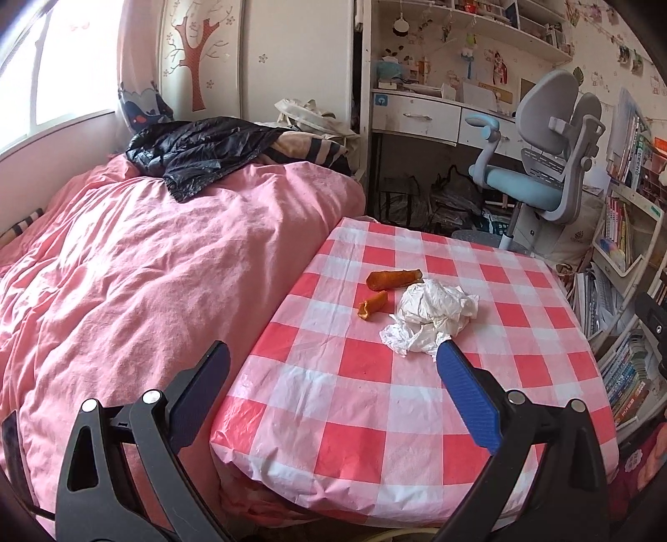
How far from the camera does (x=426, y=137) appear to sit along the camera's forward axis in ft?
3.343

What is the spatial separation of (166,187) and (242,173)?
7.90 inches

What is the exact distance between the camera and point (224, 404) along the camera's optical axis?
213 millimetres

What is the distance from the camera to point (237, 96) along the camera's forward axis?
3.385ft

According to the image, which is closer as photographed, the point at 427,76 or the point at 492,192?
the point at 427,76

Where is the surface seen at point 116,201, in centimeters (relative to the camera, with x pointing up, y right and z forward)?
(19.8, -61.5, 51.9)

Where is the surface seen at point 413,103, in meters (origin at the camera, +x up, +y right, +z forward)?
(0.757, 0.368, 0.938)

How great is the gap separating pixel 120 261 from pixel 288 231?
0.971 feet

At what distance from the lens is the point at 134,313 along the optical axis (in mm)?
228

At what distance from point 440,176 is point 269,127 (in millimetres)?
1227

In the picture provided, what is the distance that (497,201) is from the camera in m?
1.383

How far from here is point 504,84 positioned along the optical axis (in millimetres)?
1045

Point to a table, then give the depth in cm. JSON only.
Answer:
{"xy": [375, 417], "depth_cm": 21.1}

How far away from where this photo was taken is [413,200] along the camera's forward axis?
141.9 cm

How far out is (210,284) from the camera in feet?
0.970

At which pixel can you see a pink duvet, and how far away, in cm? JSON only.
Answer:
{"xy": [125, 271], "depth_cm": 29.3}

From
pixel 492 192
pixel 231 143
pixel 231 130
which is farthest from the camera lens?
pixel 492 192

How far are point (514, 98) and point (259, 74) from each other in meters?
1.577

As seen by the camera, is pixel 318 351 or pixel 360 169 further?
pixel 360 169

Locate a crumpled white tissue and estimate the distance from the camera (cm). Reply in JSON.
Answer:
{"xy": [434, 315], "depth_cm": 29.0}
